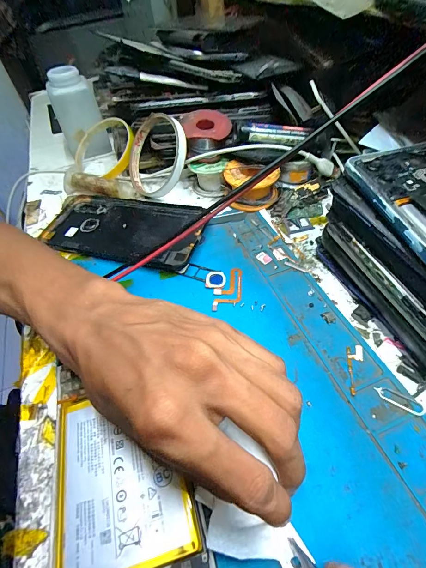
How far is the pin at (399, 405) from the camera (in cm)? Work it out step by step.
Edge pixels: (374, 387), (425, 413)
Actual size: about 3.3 cm
Size in pixels = sqrt((425 - 374)^2 + (413 - 387)^2) = 57 px
Focal length: about 300 px
Depth = focal length * actual size / size in pixels = 300 * 3.3 / 57 = 17.4 cm
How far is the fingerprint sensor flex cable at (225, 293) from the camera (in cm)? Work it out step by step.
Edge pixels: (215, 271), (215, 312)
Actual size: about 3.2 cm
Size in pixels = 312 - 271 = 41 px
Depth = focal length * actual size / size in pixels = 300 * 3.2 / 41 = 23.4 cm
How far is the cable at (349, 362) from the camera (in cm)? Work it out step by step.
Edge pixels: (350, 347), (353, 396)
Actual size: about 3.0 cm
Size in pixels = sqrt((353 - 350)^2 + (396 - 347)^2) = 49 px
Depth = focal length * actual size / size in pixels = 300 * 3.0 / 49 = 18.4 cm
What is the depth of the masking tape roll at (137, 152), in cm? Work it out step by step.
Edge pixels: (167, 114), (148, 198)
Actual size: about 9.2 cm
Size in pixels = sqrt((167 - 148)^2 + (198 - 114)^2) = 86 px
Depth = focal length * actual size / size in pixels = 300 * 9.2 / 86 = 32.1 cm
